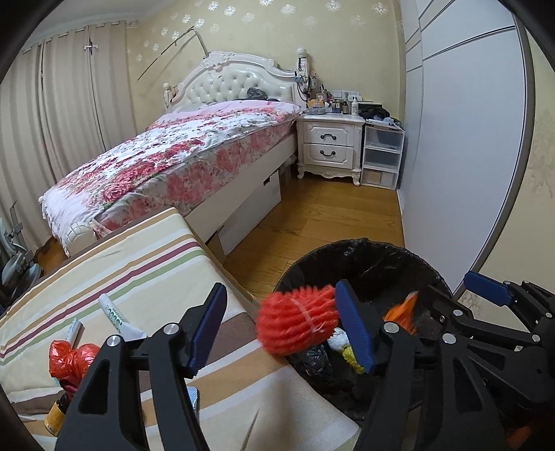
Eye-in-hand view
What's the camera-distance offset of the spot at (x=244, y=238) beyond the spot at (x=241, y=154)? Answer: 26.8 cm
Next: depth of the spot at (x=139, y=137) minus depth of the spot at (x=152, y=162). Answer: 89.4 cm
Please estimate how far the spot at (x=139, y=137) lies from the spot at (x=244, y=238). Answer: 143.8 cm
Measured from the camera, is the spot at (x=379, y=279) farther than the spot at (x=161, y=87)? True or false? Answer: False
In this picture, how far from the camera is the spot at (x=315, y=261)? Answer: 32.3 cm
